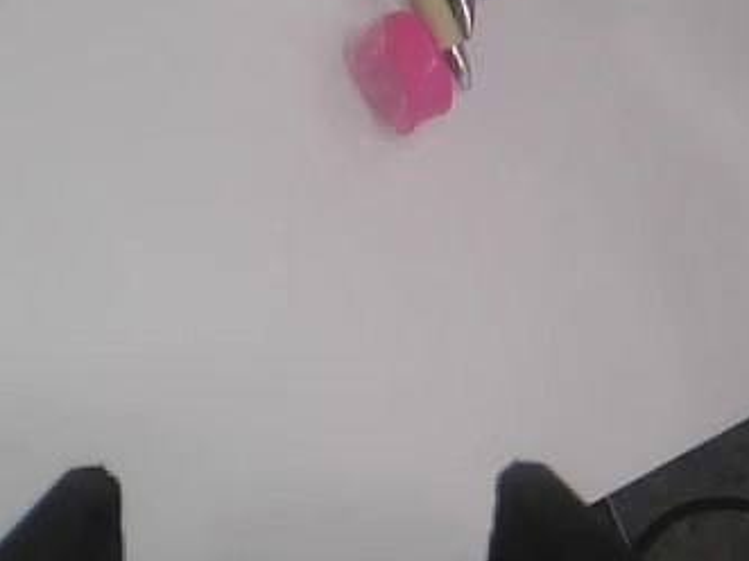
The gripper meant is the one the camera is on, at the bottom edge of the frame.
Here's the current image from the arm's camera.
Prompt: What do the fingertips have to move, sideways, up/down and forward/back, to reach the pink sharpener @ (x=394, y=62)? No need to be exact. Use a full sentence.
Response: To touch the pink sharpener @ (x=394, y=62), the robot must shift its gripper 3 cm right, 0 cm up and 26 cm forward.

